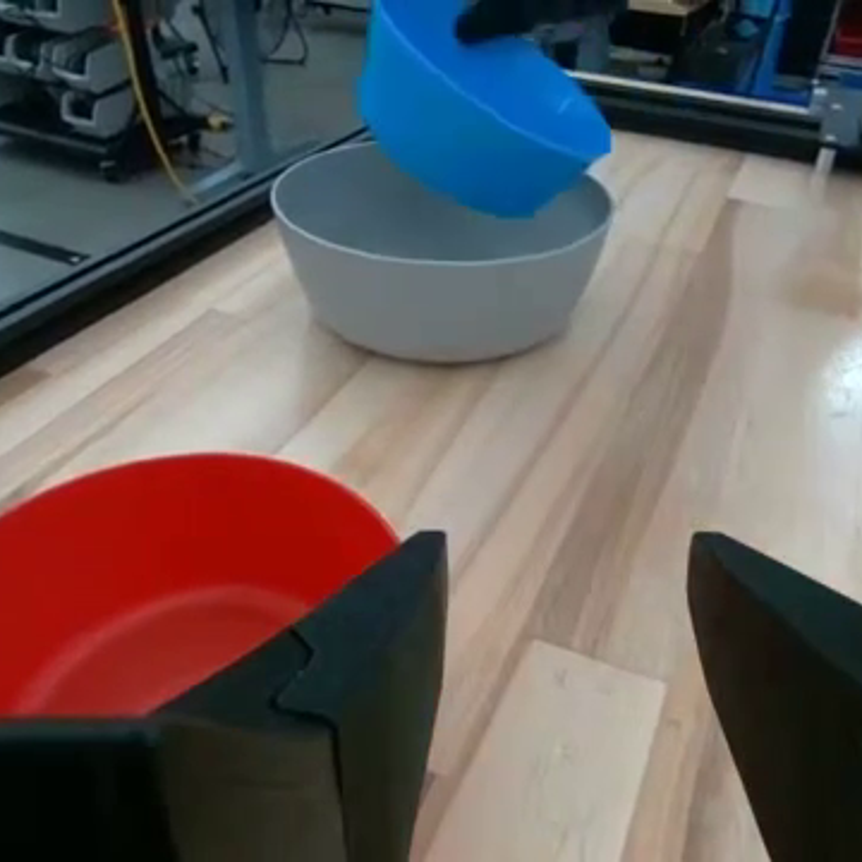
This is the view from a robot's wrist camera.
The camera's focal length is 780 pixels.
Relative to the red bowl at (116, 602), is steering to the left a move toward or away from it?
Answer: toward
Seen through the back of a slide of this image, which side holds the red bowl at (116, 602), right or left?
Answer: right
